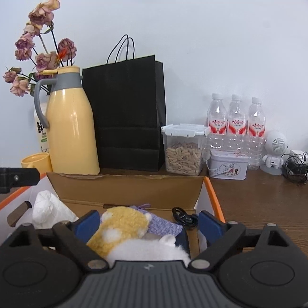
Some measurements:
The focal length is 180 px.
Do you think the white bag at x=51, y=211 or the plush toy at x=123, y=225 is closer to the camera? I'd say the plush toy.
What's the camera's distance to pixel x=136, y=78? Roughly 450 mm.
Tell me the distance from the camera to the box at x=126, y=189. Its depth is about 314 mm.
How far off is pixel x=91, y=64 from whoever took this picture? 580 mm, roughly.
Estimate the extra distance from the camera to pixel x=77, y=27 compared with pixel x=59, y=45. It's 147 mm deeper.
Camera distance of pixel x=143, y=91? It's 453 mm away.
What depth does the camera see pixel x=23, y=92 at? The camera is 449 mm from pixel x=23, y=92.
